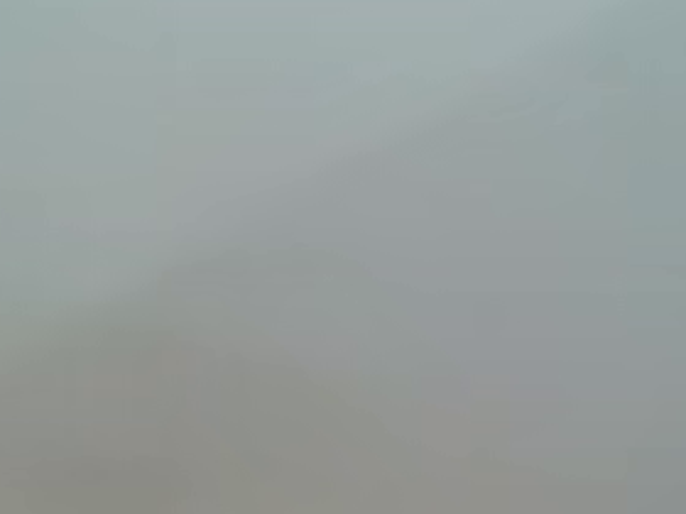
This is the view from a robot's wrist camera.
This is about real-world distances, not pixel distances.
Next, the distance between pixel column 334, row 292 and pixel column 483, row 126. -> around 4.4 inches
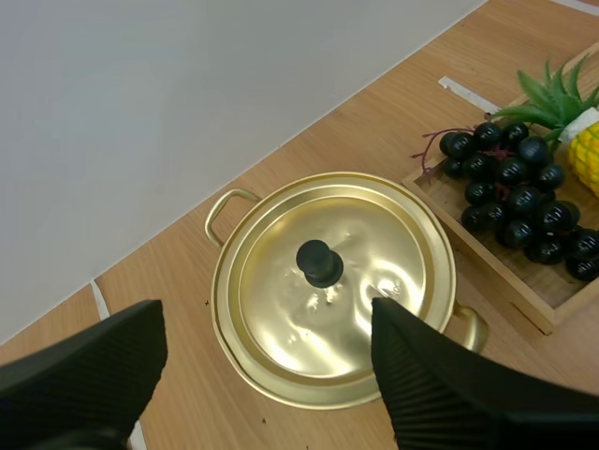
Next, the distance between pixel column 434, row 34 and pixel column 112, row 142. -> around 14.9 inches
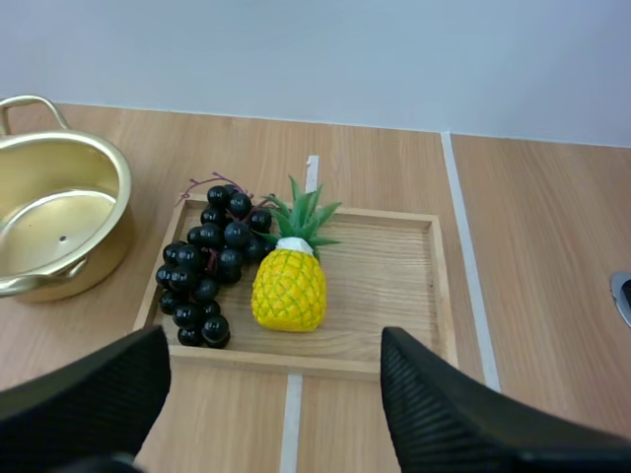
Next, the distance between pixel column 488, row 367 and pixel column 496, row 193. -> around 8.0 inches
